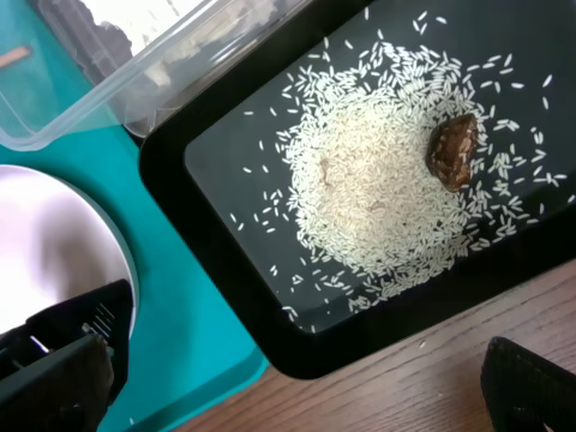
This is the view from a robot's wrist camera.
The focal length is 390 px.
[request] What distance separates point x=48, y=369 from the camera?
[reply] 2.9 inches
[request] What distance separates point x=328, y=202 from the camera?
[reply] 10.2 inches
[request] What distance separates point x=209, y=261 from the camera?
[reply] 10.2 inches
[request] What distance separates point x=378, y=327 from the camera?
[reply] 10.3 inches
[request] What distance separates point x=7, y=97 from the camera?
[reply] 7.4 inches
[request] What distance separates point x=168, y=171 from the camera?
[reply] 10.2 inches
